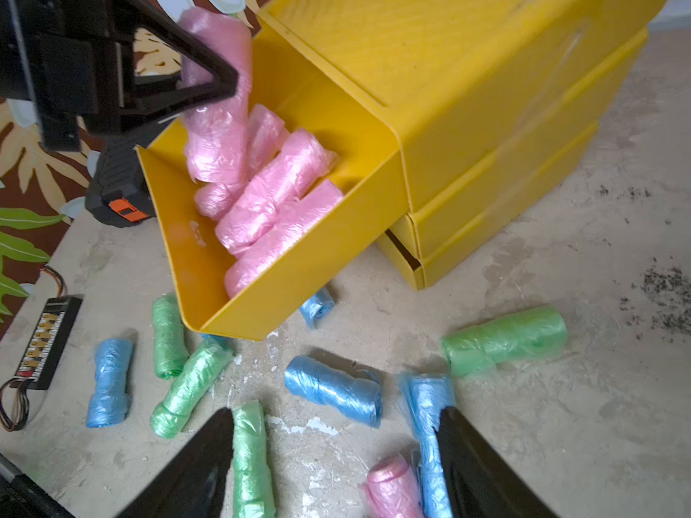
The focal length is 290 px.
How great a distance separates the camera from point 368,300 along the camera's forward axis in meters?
0.348

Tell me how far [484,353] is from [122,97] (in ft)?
1.008

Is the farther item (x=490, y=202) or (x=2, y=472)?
(x=2, y=472)

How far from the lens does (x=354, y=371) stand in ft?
1.053

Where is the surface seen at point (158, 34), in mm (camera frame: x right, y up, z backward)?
(-96, 107, -145)

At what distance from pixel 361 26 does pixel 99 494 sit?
546mm

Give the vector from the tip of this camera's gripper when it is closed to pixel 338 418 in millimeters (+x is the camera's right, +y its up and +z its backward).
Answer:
(-5, -107, -213)

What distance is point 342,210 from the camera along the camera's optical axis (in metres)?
0.154

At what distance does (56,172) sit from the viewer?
607 mm

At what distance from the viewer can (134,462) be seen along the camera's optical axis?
353 mm

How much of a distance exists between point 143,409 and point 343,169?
0.398 m

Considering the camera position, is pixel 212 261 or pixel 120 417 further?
pixel 120 417

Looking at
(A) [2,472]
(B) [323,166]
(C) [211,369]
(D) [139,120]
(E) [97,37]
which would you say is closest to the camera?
(E) [97,37]

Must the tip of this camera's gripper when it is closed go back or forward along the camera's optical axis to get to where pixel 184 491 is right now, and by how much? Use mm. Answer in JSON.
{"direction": "back", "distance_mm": 32}

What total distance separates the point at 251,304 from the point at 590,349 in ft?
0.982

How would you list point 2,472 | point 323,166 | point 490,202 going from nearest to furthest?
point 323,166 → point 490,202 → point 2,472

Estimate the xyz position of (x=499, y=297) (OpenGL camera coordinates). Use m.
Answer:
(0.160, -0.037, -0.309)

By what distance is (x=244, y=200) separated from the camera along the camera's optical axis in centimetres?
21.5

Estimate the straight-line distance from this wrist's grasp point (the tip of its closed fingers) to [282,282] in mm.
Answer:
87

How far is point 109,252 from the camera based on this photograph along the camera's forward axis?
0.524 meters

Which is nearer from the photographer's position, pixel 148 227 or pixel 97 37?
pixel 97 37

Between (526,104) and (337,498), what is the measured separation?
1.114ft

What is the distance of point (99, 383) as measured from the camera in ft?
1.232

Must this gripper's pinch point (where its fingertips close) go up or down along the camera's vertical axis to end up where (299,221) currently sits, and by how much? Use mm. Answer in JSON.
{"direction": "up", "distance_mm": 73}

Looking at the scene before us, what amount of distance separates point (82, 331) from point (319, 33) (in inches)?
22.09

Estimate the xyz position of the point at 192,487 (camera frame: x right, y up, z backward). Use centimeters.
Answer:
(-3.6, -5.1, -6.8)

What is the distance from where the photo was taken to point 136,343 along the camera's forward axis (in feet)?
1.390
